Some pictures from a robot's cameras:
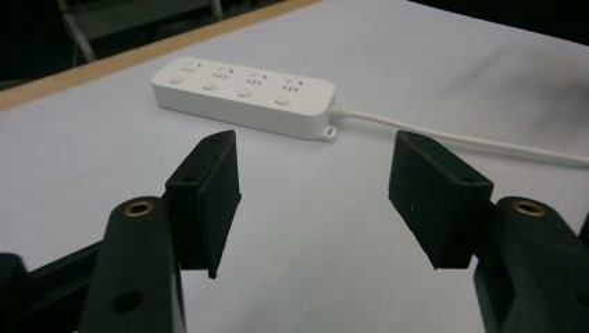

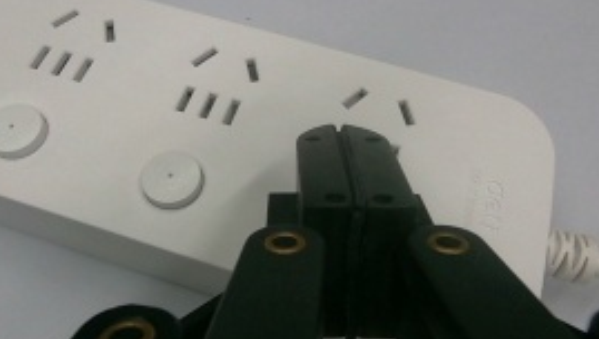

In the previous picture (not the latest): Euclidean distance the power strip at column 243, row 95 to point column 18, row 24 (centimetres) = 127
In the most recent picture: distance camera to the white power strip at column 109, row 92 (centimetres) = 13
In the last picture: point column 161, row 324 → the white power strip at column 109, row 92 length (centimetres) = 8
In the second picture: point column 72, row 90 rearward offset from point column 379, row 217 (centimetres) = 5
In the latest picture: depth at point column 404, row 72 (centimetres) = 13
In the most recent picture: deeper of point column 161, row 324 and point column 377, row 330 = point column 377, row 330
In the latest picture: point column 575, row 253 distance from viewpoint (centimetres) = 12
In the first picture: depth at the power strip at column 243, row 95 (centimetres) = 31
